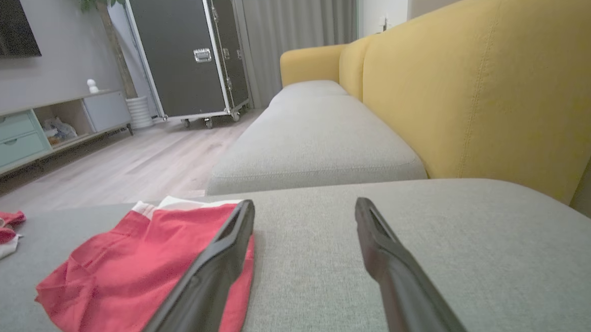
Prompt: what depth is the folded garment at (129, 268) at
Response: roughly 0.21 metres

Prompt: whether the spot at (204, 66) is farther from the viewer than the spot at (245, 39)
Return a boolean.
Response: false

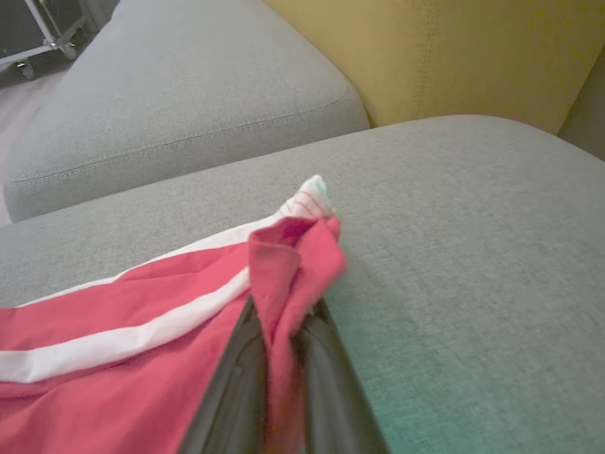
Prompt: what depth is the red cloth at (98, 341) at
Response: roughly 0.13 metres

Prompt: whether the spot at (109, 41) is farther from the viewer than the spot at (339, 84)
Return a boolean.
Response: true

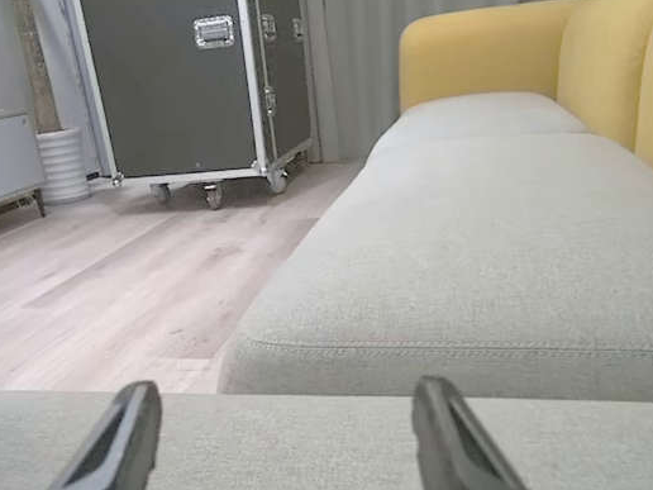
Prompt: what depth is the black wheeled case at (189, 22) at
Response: roughly 2.54 metres

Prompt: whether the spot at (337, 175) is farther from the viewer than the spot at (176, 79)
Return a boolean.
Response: true

